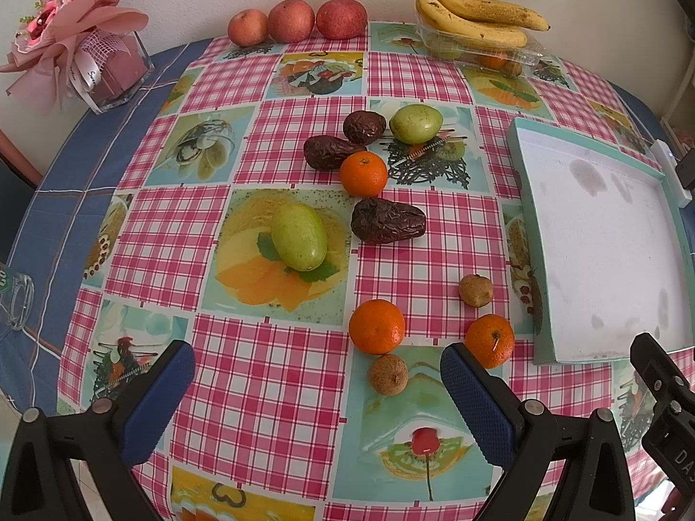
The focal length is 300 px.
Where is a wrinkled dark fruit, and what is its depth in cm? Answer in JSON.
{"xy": [378, 220], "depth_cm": 18.4}
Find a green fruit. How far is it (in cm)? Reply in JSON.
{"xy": [298, 231], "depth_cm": 18.7}
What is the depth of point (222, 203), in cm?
24.4
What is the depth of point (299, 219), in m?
0.189
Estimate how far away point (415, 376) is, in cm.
16.9
